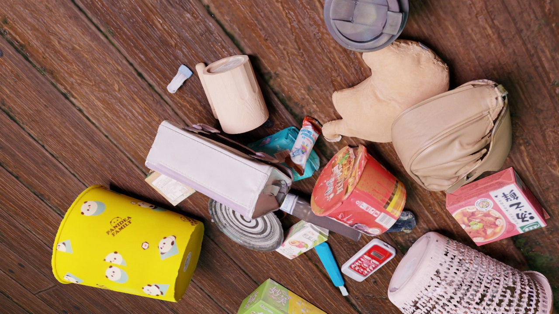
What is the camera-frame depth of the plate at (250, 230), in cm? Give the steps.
Edge pixels: (211, 219), (283, 235)
Physical size across the view ~ 15.5 cm
Size in pixels = sqrt((283 - 211)**2 + (235 - 219)**2) = 74 px
Focal length ~ 400 px
Distance from the camera = focal length * physical size / size in pixels = 400 * 15.5 / 74 = 83.8 cm
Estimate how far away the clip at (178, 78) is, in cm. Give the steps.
Edge pixels: (188, 67), (167, 90)
Physical size across the view ~ 5.5 cm
Size in pixels = sqrt((188 - 167)**2 + (90 - 67)**2) = 31 px
Distance from the camera = focal length * physical size / size in pixels = 400 * 5.5 / 31 = 71.0 cm
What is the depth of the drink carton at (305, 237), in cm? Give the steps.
Edge pixels: (276, 251), (321, 227)
Physical size across the view ~ 10.7 cm
Size in pixels = sqrt((321 - 276)**2 + (251 - 227)**2) = 51 px
Distance from the camera = focal length * physical size / size in pixels = 400 * 10.7 / 51 = 83.9 cm
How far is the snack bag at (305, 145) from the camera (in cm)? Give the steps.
Edge pixels: (314, 118), (293, 168)
Physical size across the view ~ 9.1 cm
Size in pixels = sqrt((314 - 293)**2 + (168 - 118)**2) = 54 px
Distance from the camera = focal length * physical size / size in pixels = 400 * 9.1 / 54 = 67.4 cm
